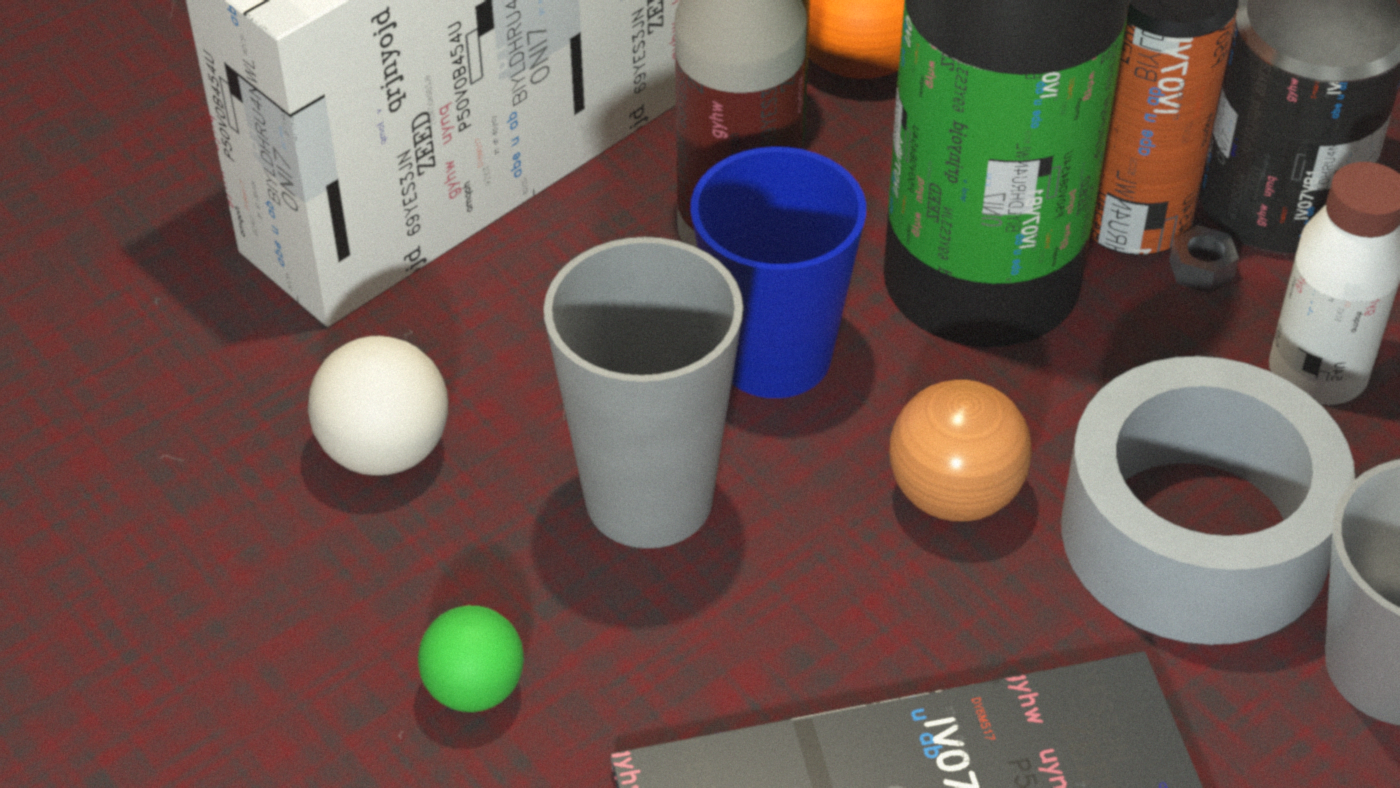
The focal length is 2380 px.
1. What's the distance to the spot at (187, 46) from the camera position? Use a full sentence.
The depth of the spot at (187, 46) is 116.6cm.
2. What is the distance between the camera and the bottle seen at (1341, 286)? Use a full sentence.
The range from the camera to the bottle seen at (1341, 286) is 95.8cm.
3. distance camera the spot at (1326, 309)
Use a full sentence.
Seen from the camera, the spot at (1326, 309) lies at a depth of 97.0cm.
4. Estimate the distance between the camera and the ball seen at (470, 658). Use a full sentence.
The ball seen at (470, 658) is at a depth of 88.1cm.
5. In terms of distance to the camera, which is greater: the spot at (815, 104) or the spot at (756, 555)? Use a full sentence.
Between the spot at (815, 104) and the spot at (756, 555), the more distant from the lens is the spot at (815, 104).
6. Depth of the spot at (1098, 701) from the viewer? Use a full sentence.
The z-distance from the camera to the spot at (1098, 701) is 89.8cm.
